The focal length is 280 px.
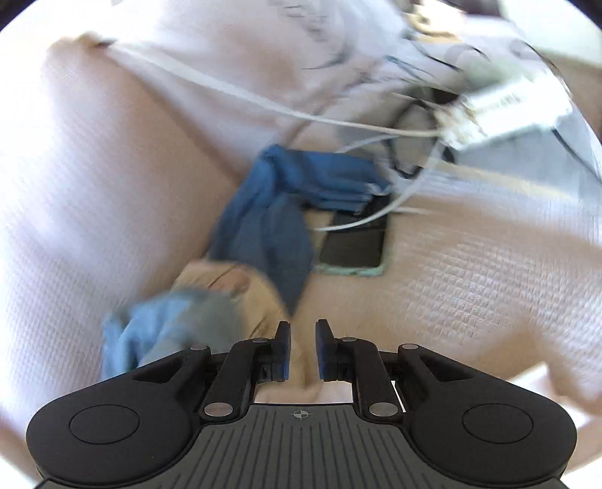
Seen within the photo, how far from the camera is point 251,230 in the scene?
334 millimetres

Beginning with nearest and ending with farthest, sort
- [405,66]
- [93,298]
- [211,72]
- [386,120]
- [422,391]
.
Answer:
[422,391] < [93,298] < [386,120] < [211,72] < [405,66]

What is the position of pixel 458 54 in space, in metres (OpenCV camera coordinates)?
(0.452, -0.594, 0.561)

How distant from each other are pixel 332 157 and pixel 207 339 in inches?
11.53

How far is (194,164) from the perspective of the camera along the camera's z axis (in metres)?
0.37

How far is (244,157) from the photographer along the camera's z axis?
433 millimetres

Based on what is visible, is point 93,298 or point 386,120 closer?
point 93,298

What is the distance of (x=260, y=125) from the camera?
43.1 cm

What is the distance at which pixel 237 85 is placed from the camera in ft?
1.33

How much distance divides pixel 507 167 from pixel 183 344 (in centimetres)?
36.8

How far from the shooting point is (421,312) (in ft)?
0.74

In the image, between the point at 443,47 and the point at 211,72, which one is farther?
the point at 443,47

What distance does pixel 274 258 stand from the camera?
0.974 ft

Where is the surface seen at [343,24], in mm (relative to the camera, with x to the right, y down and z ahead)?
(116, -672, 591)

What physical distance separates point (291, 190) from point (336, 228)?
88 millimetres

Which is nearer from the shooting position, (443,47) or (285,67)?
(285,67)

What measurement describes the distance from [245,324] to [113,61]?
45.5 centimetres

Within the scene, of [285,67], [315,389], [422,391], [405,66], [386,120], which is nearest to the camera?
[422,391]

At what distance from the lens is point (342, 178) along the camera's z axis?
354mm

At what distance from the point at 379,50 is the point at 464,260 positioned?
2.556 feet

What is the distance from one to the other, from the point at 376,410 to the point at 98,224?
1.153ft

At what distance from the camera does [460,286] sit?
8.77 inches

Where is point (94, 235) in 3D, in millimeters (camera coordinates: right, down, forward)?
(-251, -29, 271)
